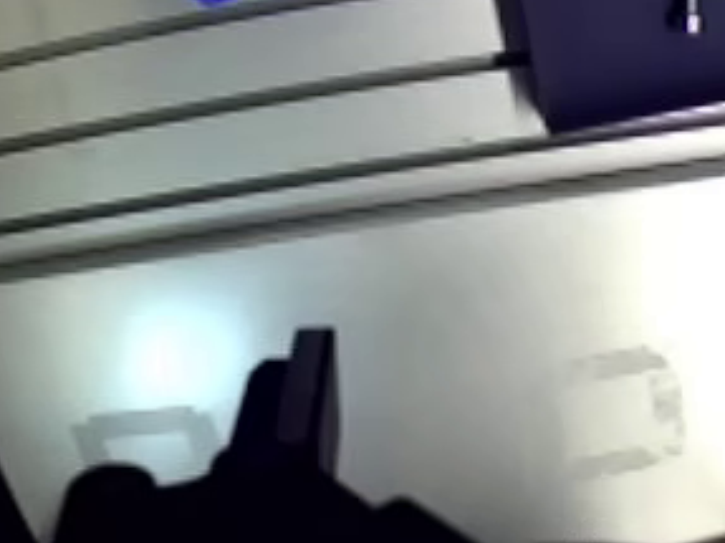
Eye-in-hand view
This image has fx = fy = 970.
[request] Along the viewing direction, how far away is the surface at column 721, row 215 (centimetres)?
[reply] about 53.7cm
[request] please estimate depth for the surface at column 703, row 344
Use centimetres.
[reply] about 57.6cm
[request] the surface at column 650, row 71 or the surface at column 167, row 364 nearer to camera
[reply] the surface at column 650, row 71
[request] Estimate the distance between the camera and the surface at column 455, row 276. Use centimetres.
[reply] about 55.9cm
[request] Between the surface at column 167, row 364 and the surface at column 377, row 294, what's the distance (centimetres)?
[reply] about 13.9cm
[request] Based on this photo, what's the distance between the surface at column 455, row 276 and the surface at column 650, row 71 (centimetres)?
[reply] about 16.1cm
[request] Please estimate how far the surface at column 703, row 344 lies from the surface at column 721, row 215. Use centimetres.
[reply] about 8.7cm
